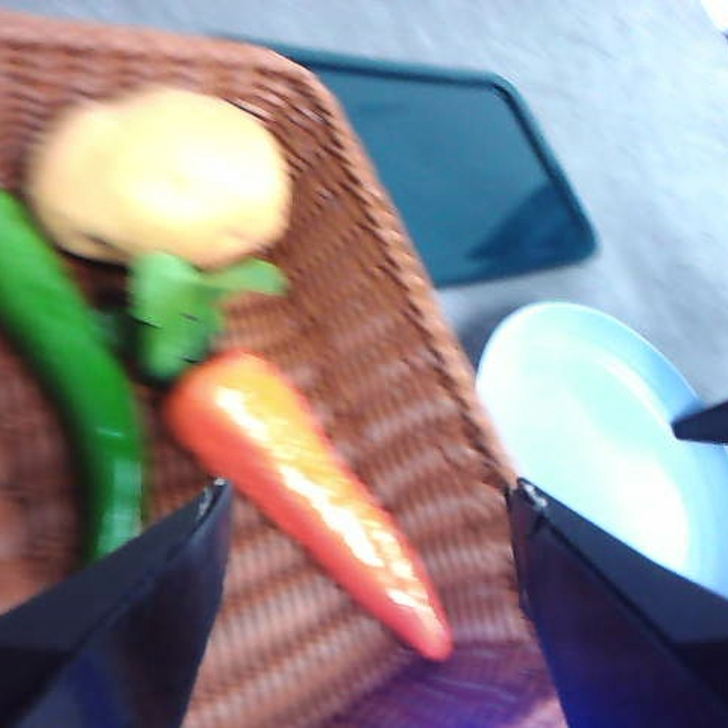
<question>What planar nudge makes the fingers point straight at the tan-yellow potato located at (161,175) (centimeters)?</question>
<answer>left: 7.1 centimetres, up: 5.0 centimetres</answer>
<question>What's the distance between the gripper's fingertips and the green pepper located at (44,335) (centimeters)?</question>
<answer>13.6 centimetres</answer>
<question>Is the brown wicker basket located at (390,348) less than 30 centimetres away from the gripper tips or not? Return a boolean.</question>
<answer>true</answer>
<question>Forward gap along the tool axis between gripper tips and the tan-yellow potato located at (161,175) (centimeters)?</question>
<answer>12.6 centimetres</answer>
